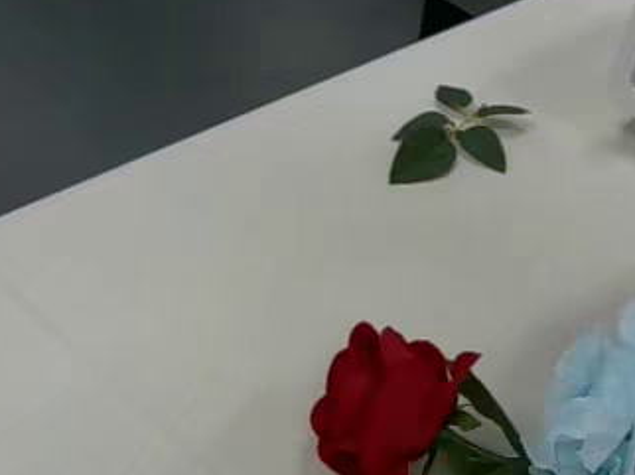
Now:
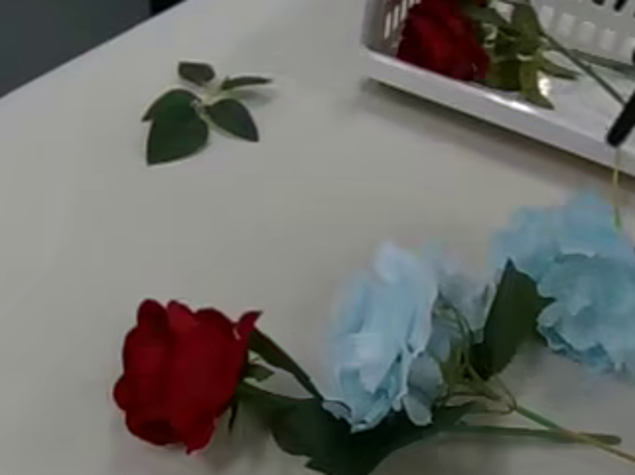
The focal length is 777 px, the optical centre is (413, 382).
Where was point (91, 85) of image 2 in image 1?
[350, 102]
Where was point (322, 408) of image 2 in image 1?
[528, 474]
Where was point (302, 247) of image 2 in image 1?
[534, 290]
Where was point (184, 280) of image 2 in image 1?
[404, 308]
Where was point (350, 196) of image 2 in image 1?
[593, 241]
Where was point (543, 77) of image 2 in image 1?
out of view
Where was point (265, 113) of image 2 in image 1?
[517, 144]
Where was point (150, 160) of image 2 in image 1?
[392, 181]
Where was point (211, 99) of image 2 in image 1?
[464, 125]
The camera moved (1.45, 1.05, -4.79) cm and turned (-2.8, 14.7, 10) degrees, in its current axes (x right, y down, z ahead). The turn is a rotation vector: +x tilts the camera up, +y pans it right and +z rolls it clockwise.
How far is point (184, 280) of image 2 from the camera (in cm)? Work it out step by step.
Match in image 1: (404, 308)
Lens distortion: small
Without the rotation = (404, 308) rotated by (2.8, -14.7, -10) degrees = (183, 287)
Parallax in y = 287 - 280 = 7 px, too small to triangulate
Estimated depth ~ 52.8 cm
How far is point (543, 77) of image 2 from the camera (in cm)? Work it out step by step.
Match in image 1: out of view, so can't triangulate
Estimated depth ~ 81.6 cm
